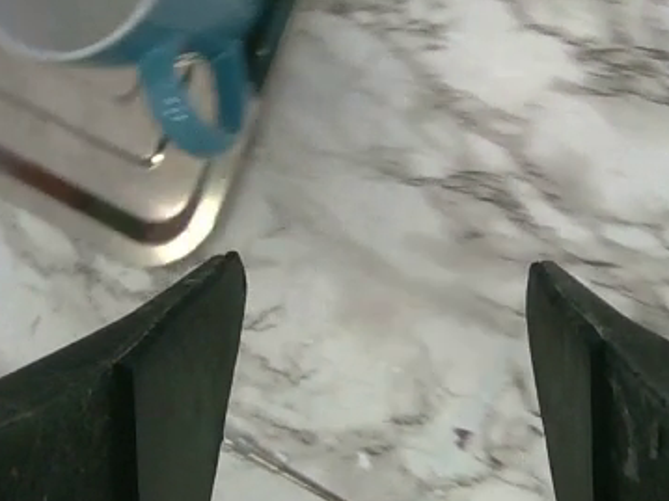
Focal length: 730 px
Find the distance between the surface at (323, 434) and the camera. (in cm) 33.4 cm
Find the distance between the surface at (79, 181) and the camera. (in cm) 36.0 cm
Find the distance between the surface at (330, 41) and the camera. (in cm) 31.4 cm
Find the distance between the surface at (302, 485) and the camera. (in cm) 33.6 cm
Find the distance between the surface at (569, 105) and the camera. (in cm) 28.4 cm
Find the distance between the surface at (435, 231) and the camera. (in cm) 30.8 cm
